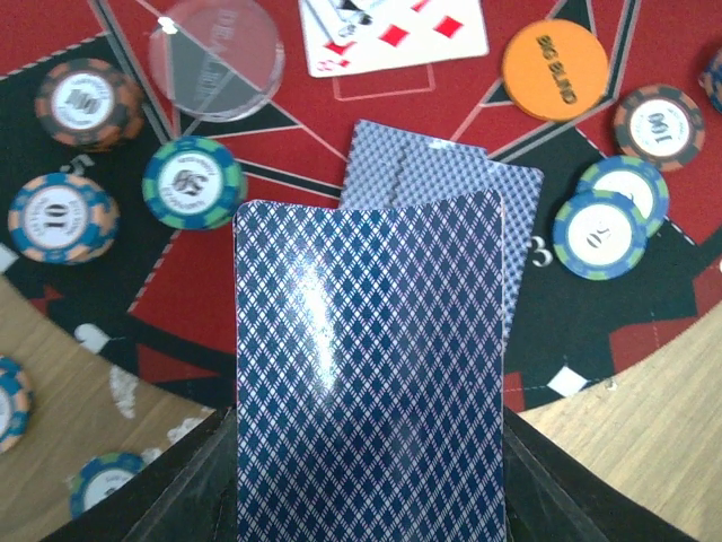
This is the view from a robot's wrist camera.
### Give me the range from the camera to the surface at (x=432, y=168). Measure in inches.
8 inches.

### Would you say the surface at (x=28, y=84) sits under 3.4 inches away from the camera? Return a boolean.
False

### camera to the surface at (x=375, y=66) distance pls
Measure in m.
0.21 metres.

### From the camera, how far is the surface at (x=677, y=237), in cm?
20 centimetres.

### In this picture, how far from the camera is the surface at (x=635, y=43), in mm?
208 millimetres.

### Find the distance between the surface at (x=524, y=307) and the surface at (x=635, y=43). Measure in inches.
5 inches.

